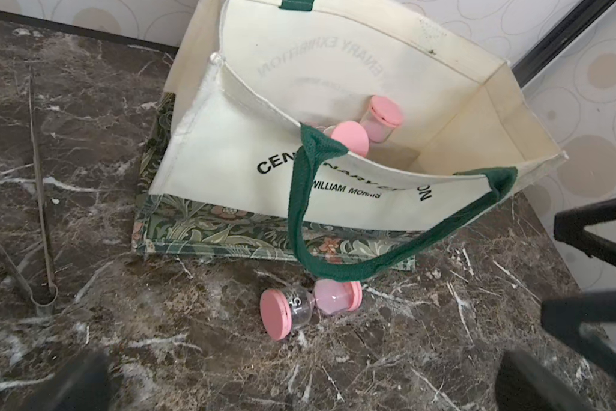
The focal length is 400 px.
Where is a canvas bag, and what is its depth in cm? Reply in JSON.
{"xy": [296, 43], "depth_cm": 39.5}
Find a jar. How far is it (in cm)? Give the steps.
Pixel: (288, 303)
Edge pixels: (261, 316), (313, 310)
Apparent span = √((313 - 261)² + (316 - 310)²) = 52 px
Real span ≈ 4.9 cm
Distance = focal length · real span / apparent span = 400 · 4.9 / 52 = 37.7 cm
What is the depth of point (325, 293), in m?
0.41
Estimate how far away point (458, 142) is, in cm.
45.5
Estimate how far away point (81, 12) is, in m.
0.52
